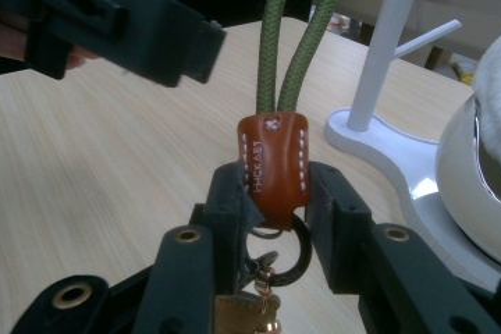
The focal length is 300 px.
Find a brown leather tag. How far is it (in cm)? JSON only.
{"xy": [273, 138], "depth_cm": 8.8}
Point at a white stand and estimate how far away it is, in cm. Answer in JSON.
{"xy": [400, 153], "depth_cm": 26.0}
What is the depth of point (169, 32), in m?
0.09
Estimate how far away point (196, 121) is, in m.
0.30
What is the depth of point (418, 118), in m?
0.33
